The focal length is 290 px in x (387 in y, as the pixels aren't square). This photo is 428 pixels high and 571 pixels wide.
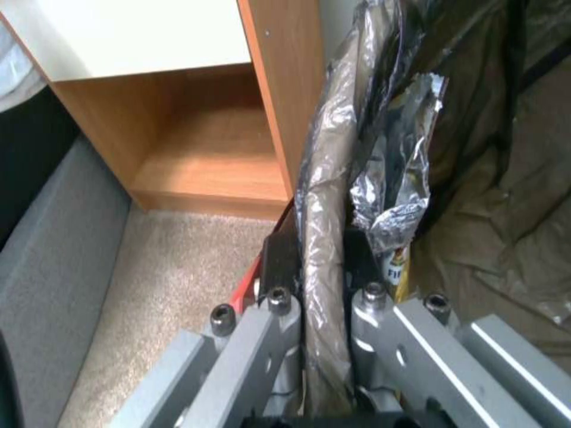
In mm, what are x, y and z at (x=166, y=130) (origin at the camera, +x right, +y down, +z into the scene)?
(-266, -143, 649)

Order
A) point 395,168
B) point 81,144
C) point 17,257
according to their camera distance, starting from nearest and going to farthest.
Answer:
point 395,168 → point 17,257 → point 81,144

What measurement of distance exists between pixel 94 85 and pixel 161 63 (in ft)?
0.702

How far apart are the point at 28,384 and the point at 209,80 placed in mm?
559

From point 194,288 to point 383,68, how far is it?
1.620 feet

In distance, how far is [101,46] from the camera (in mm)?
361

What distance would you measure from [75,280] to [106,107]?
23.3 cm

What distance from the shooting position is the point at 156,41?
33.9cm

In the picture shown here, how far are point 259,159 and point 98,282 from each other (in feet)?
1.140

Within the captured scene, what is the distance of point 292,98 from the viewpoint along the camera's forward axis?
43.3 cm

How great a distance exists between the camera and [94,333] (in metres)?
0.528

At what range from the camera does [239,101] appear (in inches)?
25.60

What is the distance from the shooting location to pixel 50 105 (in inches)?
17.32

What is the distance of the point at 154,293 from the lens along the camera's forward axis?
0.547 metres

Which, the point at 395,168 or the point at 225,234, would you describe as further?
the point at 225,234

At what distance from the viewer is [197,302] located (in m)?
0.530

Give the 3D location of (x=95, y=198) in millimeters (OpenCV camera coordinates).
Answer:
(-352, -23, 533)

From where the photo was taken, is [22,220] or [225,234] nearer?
[22,220]

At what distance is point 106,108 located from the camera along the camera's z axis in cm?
51.5

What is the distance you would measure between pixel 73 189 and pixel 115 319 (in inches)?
7.48

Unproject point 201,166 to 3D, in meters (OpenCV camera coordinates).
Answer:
(-0.166, -0.074, 0.577)

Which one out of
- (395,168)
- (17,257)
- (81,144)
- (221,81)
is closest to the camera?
(395,168)

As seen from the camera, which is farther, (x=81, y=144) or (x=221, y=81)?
(x=221, y=81)
